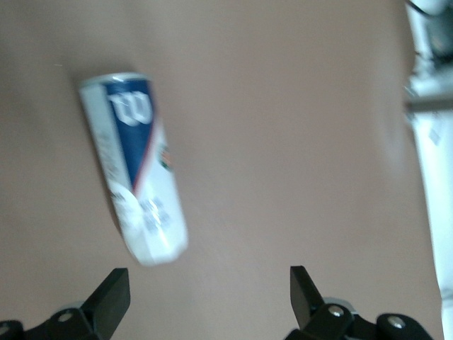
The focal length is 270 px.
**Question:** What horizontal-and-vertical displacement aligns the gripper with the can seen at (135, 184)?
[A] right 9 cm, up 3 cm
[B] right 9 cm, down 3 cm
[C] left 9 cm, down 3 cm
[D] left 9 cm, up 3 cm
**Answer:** D

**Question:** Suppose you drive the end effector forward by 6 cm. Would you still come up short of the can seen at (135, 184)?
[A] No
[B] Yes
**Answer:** B

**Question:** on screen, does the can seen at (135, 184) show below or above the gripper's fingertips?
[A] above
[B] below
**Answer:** A

